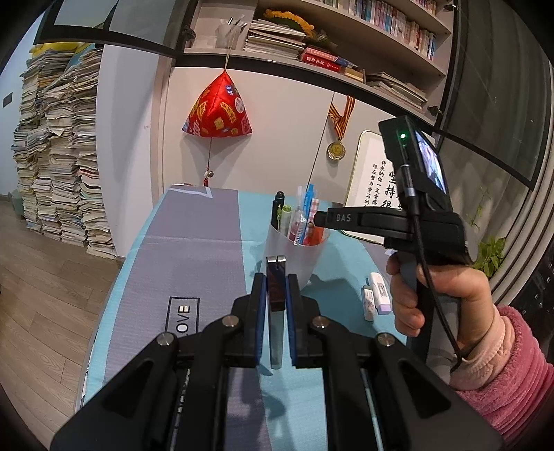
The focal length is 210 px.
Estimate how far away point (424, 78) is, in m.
0.65
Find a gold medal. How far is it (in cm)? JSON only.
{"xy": [335, 151], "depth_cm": 67.5}
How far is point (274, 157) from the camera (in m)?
0.68
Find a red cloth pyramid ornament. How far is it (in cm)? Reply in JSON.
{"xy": [218, 115], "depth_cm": 44.1}
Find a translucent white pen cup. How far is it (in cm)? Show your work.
Location: (303, 259)
Edge pixels: (266, 237), (317, 260)
Apparent span = √((317 − 266)² + (260 − 237)²) = 56 px
Actual span ≈ 6.6 cm
Distance = focal length × actual span ÷ apparent span = 210 × 6.6 ÷ 56 = 24.8 cm
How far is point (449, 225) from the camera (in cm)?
9.6
